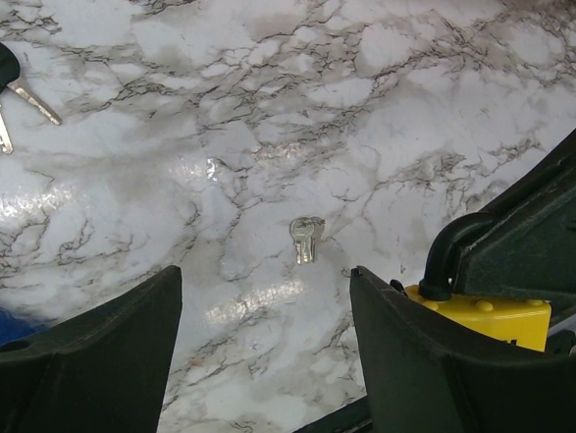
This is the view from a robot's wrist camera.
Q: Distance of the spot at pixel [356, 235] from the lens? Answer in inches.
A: approximately 14.6 inches
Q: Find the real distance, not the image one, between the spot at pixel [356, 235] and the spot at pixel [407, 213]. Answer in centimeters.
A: approximately 6.8 centimeters
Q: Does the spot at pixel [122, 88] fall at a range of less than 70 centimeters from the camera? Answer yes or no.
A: yes
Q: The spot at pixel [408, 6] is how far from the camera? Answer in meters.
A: approximately 0.408 meters
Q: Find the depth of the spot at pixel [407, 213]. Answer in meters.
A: approximately 0.398 meters
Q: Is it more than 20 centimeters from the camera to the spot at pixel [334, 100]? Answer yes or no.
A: yes
